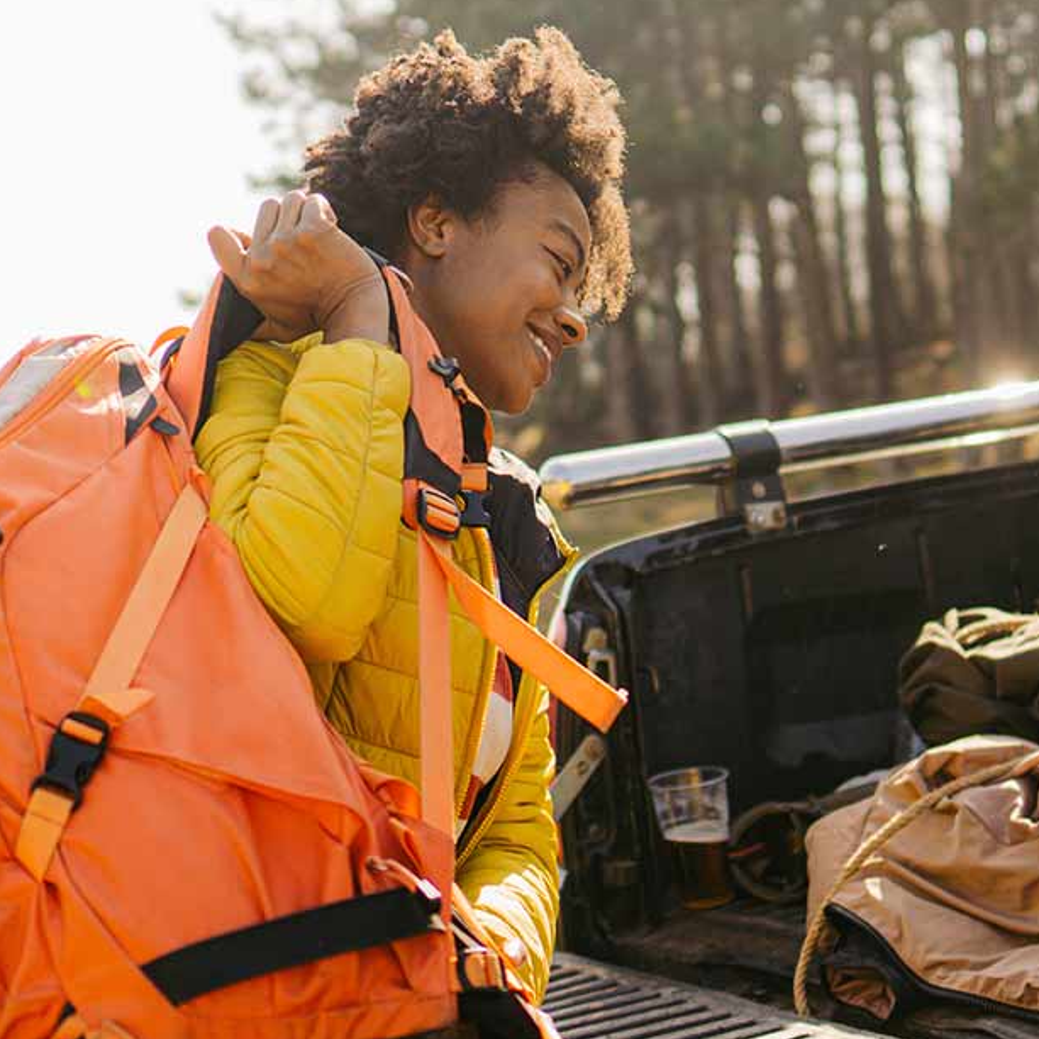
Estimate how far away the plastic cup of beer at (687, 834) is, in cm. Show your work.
Edge pixels: (688, 766), (694, 908)
Physical span ≈ 24.3 cm
Span in pixels = √((694 − 688)² + (908 − 766)²) = 142 px
Focal length ≈ 1940 px
Depth = focal length × physical span / span in pixels = 1940 × 24.3 / 142 = 332.0 cm
